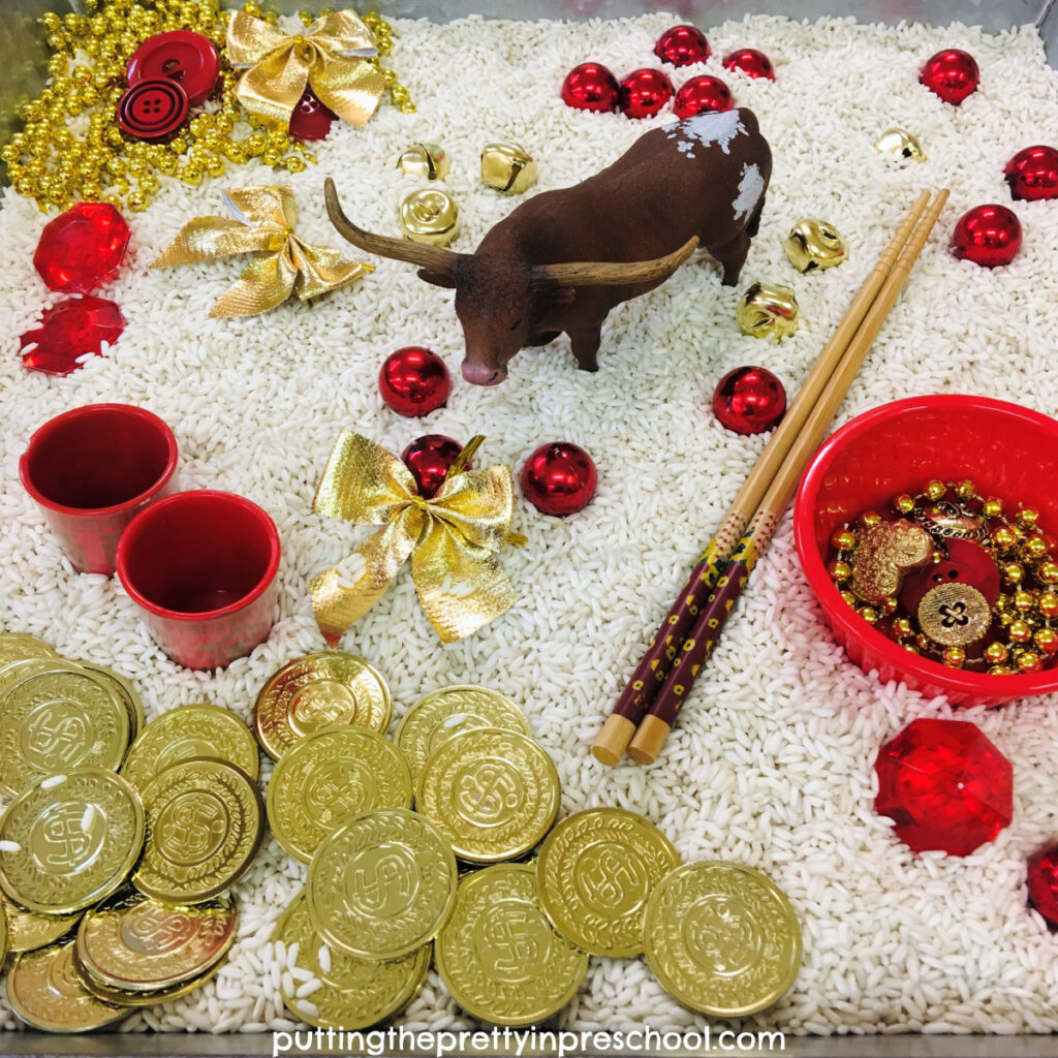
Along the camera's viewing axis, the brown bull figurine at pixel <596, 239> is 469 mm out.
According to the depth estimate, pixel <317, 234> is 548 mm from the camera.
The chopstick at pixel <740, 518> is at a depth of 469 mm.
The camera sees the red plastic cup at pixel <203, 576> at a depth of 468 mm.
